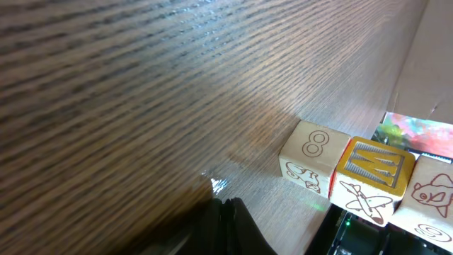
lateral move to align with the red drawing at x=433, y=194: Right: 8.7 cm
